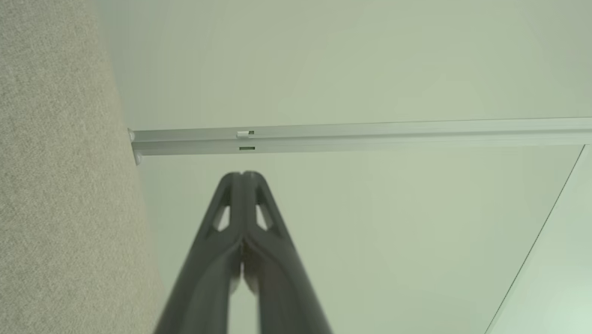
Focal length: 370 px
distance from camera to the spot at pixel (365, 294)? A rough figure will do.
39 inches
The spot at pixel (335, 101) is how far from the camera? A rough figure will do.
26 inches
please estimate depth for the spot at pixel (191, 31)
A rough figure will do.
23 inches
Estimate depth: the spot at pixel (186, 227). A rough figure will do.
33 inches
dist the spot at pixel (335, 101) to the spot at pixel (191, 31)? A rough figure will do.
11 inches
How much more depth does the spot at pixel (449, 119) have than the spot at pixel (243, 33)? A rough figure will do.
5 inches
I'd like to know the distance between the spot at pixel (449, 119) and the spot at pixel (243, 33). A rough figure will do.
16 inches
What distance separates the spot at pixel (159, 127) from the camera? A rough figure will do.
27 inches
